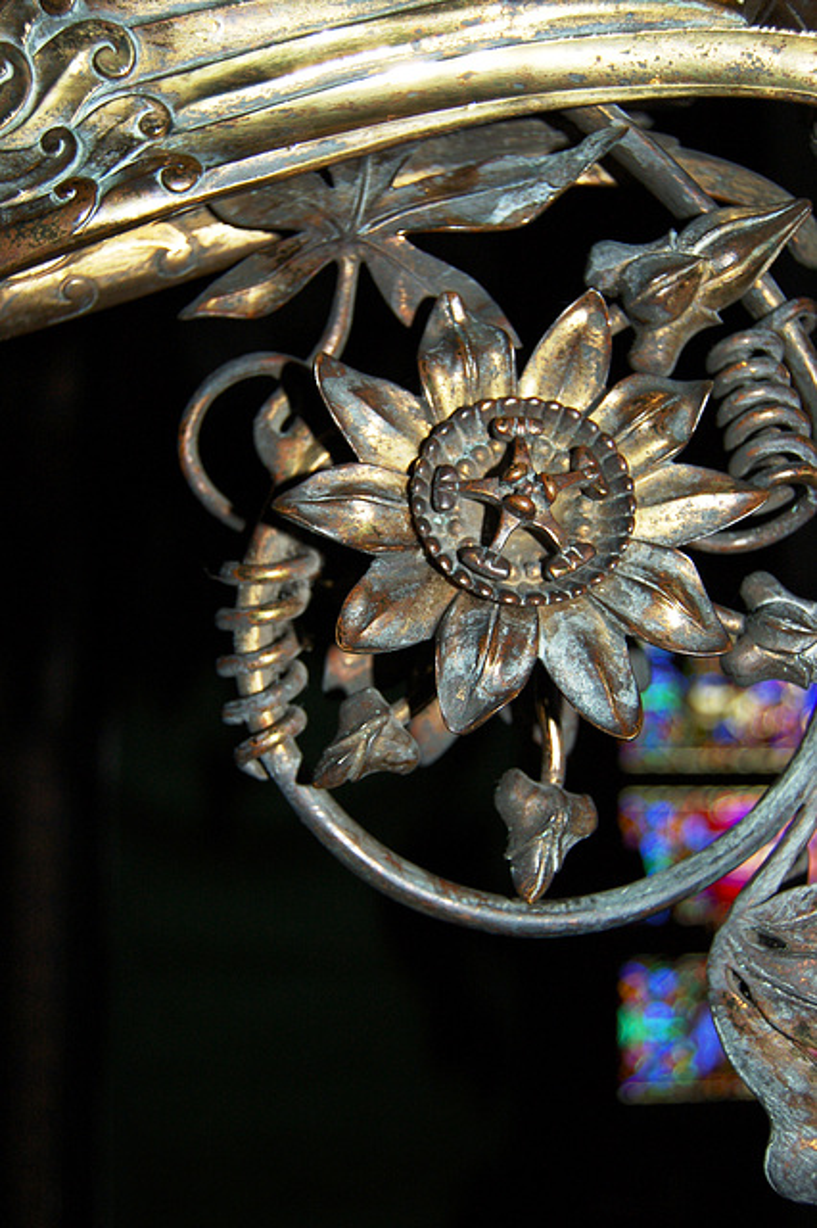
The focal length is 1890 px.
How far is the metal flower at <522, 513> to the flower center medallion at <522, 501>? Approx. 0.003 metres
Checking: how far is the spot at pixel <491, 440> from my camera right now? Approx. 0.448 metres
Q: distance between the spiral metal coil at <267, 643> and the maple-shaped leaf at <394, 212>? Approx. 0.113 metres
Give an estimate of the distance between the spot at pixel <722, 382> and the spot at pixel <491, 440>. Approx. 0.065 metres
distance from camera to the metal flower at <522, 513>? Approx. 0.431 metres
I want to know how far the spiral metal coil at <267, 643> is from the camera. Approx. 0.475 metres
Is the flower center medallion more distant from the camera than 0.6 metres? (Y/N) N
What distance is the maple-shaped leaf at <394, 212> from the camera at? Approx. 0.475 metres
